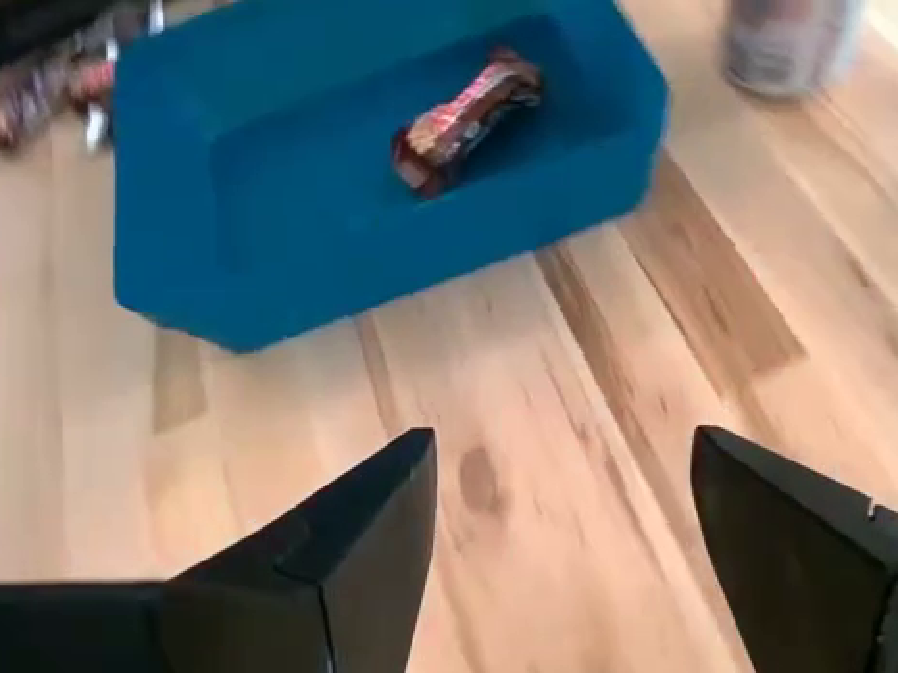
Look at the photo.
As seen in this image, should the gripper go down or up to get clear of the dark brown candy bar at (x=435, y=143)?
down

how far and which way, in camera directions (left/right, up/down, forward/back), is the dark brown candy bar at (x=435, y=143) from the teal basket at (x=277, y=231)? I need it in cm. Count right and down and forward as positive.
(+9.4, -4.0, -3.1)

